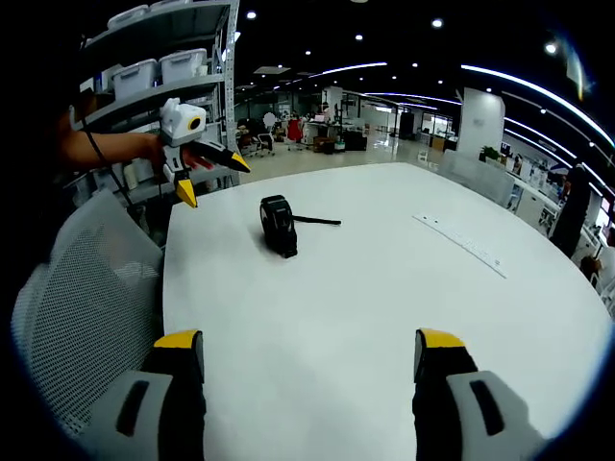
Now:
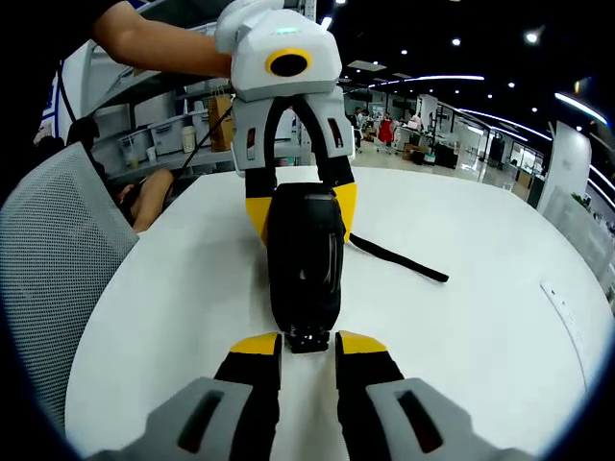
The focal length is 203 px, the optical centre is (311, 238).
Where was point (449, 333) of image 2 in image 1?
[347, 241]
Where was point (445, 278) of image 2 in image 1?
[339, 222]
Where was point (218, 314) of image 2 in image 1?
[248, 259]
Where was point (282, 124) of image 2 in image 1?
hidden
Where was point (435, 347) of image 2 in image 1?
[341, 246]
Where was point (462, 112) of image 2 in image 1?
[368, 96]
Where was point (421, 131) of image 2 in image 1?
[328, 122]
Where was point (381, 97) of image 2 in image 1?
[286, 96]
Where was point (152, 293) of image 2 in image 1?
[204, 267]
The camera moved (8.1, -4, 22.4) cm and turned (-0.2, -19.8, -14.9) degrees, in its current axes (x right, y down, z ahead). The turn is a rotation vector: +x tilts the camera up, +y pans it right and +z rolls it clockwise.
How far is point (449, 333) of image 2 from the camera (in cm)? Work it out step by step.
In image 1: (347, 241)
Lens distortion: too large to triangulate
Depth ~ 12.8 cm
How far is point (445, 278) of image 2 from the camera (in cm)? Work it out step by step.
In image 1: (339, 222)
Lens distortion: too large to triangulate
Depth ~ 17.1 cm
